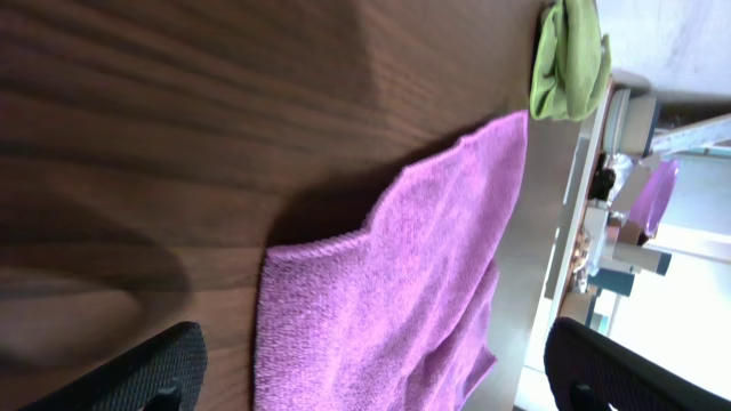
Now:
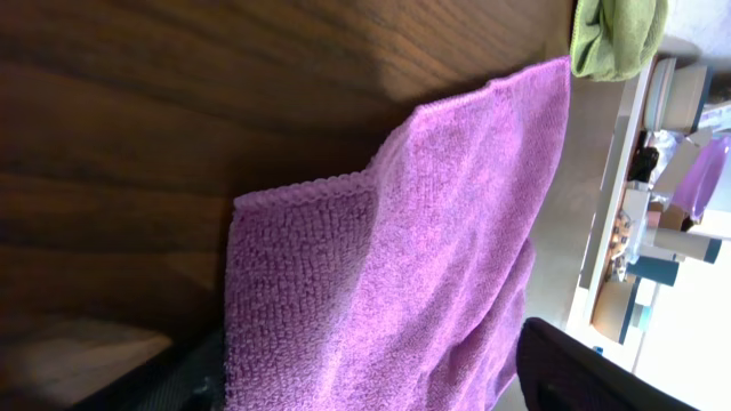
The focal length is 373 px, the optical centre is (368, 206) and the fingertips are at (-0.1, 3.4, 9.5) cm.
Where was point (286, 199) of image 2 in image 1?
[312, 253]
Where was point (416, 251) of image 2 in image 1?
[399, 277]
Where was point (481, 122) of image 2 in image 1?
[452, 174]
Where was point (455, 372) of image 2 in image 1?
[428, 376]
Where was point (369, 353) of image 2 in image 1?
[361, 359]
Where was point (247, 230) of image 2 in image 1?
[280, 273]
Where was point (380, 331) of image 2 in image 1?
[370, 342]
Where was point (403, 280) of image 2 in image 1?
[389, 300]
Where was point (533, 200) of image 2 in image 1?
[496, 229]
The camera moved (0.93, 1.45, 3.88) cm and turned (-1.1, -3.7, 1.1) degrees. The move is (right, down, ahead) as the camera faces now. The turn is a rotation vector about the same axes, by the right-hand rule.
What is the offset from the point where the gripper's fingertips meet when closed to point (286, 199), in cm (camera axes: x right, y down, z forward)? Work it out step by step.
Match in image 1: (312, 253)
Lens distortion: small
Corrected for the turn = (312, 253) rotated by (1.1, 3.7, -1.1) degrees = (337, 246)
Shift in x = 337 - 286 = 51 px
Pixels from centre = 337 - 368 = -31 px
Depth = (focal length * move right - pixels from centre * move ahead) / shift = (373 * 0.93 - (-31) * 3.88) / 51 = (346.89 - (-120.28)) / 51 = 467.17 / 51 = 9.2 cm
Right of the camera = (x - centre x) * depth / focal length = (286 - 368) * 9.2 / 373 = -2.0 cm
Down from the camera = (y - centre y) * depth / focal length = (199 - 206) * 9.2 / 373 = -0.2 cm
From the fingertips = (right, down, depth) - fingertips = (-2.0, -0.2, 9.2) - (-0.1, 3.4, 9.5) = (-1.9, -3.6, -0.3) cm
If I closed now, would that point be between the fingertips? no
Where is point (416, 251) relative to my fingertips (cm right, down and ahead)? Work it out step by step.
Match in image 1: (399, 277)
Lens distortion: small
Corrected for the turn = (399, 277) rotated by (1.1, 3.7, -1.1) degrees = (425, 269)
Shift in y = 269 - 251 = 18 px
Pixels from centre = 269 - 206 = 63 px
Depth = (focal length * move down - pixels from centre * move ahead) / shift = (373 * 1.45 - 63 * 3.88) / 18 = (540.85 - 244.44) / 18 = 296.41 / 18 = 16.5 cm
Right of the camera = (x - centre x) * depth / focal length = (416 - 368) * 16.5 / 373 = 2.1 cm
Down from the camera = (y - centre y) * depth / focal length = (251 - 206) * 16.5 / 373 = 2.0 cm
From the fingertips = (right, down, depth) - fingertips = (2.1, 2.0, 16.5) - (-0.1, 3.4, 9.5) = (2.2, -1.4, 7.0) cm
If I closed now, would that point be between the fingertips? no
